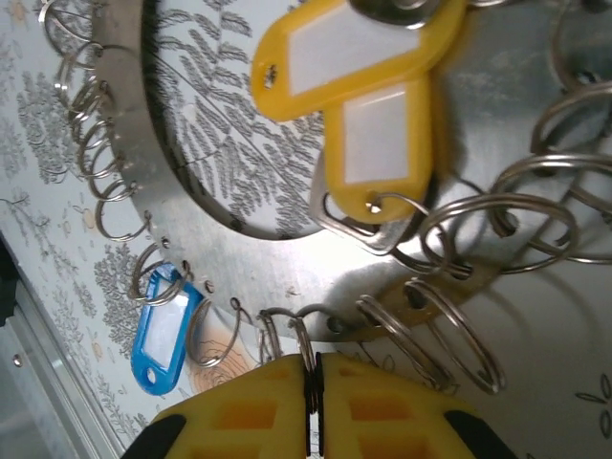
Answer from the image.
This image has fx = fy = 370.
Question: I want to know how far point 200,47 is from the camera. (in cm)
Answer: 10.1

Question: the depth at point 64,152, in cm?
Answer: 16.6

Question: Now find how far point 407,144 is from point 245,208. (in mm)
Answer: 53

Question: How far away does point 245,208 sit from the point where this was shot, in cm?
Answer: 10.4

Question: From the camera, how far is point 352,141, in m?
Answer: 0.072

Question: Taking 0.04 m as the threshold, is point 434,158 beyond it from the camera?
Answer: yes

